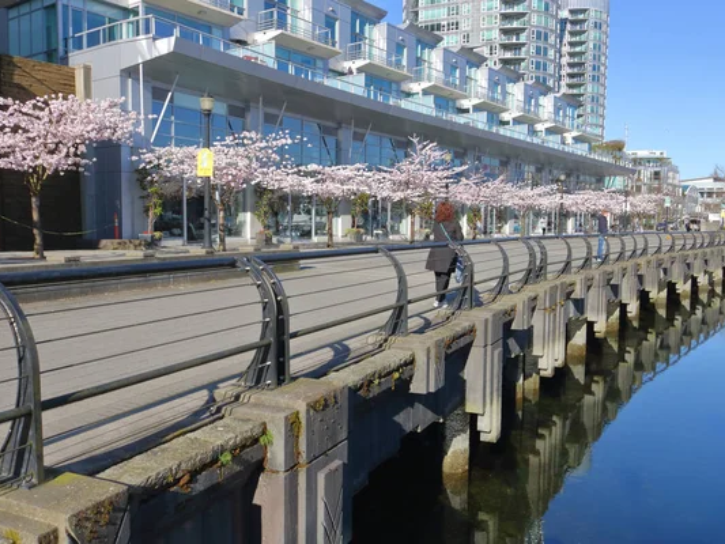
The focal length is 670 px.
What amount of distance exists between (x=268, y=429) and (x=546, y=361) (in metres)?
9.14

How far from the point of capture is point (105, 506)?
308 centimetres

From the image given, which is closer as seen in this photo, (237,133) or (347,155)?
(237,133)

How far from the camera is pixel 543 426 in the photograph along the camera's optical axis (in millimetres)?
12422

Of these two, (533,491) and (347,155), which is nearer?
(533,491)

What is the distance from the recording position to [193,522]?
4.21 meters

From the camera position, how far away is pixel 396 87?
51.3 meters

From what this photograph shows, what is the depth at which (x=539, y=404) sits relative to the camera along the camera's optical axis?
13.8 meters

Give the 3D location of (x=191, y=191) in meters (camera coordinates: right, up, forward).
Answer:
(-7.64, 3.61, 30.18)

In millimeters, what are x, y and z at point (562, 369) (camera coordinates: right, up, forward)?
(4824, -2345, 16160)

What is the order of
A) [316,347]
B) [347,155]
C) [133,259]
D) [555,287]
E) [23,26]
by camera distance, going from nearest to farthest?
[316,347] → [555,287] → [133,259] → [23,26] → [347,155]

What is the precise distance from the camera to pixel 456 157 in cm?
5377

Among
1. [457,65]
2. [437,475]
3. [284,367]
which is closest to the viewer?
[284,367]

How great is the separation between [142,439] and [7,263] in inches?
601

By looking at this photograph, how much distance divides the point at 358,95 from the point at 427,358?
101 ft

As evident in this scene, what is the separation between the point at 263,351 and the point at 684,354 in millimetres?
18492

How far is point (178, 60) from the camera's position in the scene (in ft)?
89.4

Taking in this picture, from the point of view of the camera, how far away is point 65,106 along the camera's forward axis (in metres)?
22.0

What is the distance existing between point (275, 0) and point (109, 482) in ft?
136

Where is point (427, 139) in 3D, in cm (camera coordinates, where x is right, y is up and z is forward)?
(460, 935, 4739)

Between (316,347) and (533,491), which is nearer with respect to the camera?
(316,347)

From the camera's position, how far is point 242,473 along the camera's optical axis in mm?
4359

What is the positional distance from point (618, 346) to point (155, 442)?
18040mm
